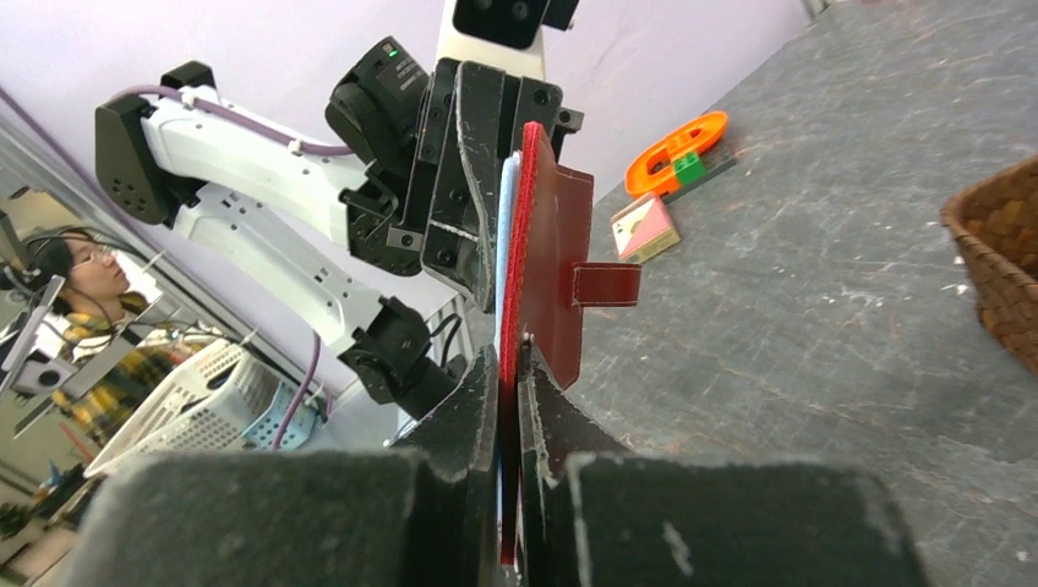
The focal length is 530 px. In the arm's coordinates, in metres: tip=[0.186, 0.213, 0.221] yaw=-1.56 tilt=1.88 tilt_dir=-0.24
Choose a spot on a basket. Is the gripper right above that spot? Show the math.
Basket: pixel (989, 217)
Going straight down, the gripper lands: below the picture
Gap right in the picture ≈ 0.188 m
Gap up in the picture ≈ 0.128 m
Picture right, in the arm's axes = (cos(yaw), sin(yaw)) = (cos(-1.56), sin(-1.56)) = (0.011, -1.000)
Picture up, in the arm's axes = (-sin(yaw), cos(yaw)) = (1.000, 0.011)
Move = gap right × picture right + gap up × picture up = 0.188 × (0.011, -1.000) + 0.128 × (1.000, 0.011) = (0.130, -0.187) m
Goal = tip + move = (0.186, 0.213) + (0.130, -0.187) = (0.316, 0.026) m
Length of the move = √(0.130² + (-0.187)²) = 0.228 m
Lined up (within 0.02 m)? 0.228 ≥ 0.02, so no
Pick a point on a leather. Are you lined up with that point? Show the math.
Leather: pixel (556, 284)
Going straight down, the gripper lands: below the picture
Gap right in the picture ≈ 0.018 m
Gap up in the picture ≈ 0.023 m
Picture right, in the arm's axes = (cos(yaw), sin(yaw)) = (cos(-1.56), sin(-1.56)) = (0.011, -1.000)
Picture up, in the arm's axes = (-sin(yaw), cos(yaw)) = (1.000, 0.011)
Move = gap right × picture right + gap up × picture up = 0.018 × (0.011, -1.000) + 0.023 × (1.000, 0.011) = (0.023, -0.018) m
Goal = tip + move = (0.186, 0.213) + (0.023, -0.018) = (0.209, 0.195) m
Length of the move = √(0.023² + (-0.018)²) = 0.029 m
Lined up (within 0.02 m)? 0.029 ≥ 0.02, so no
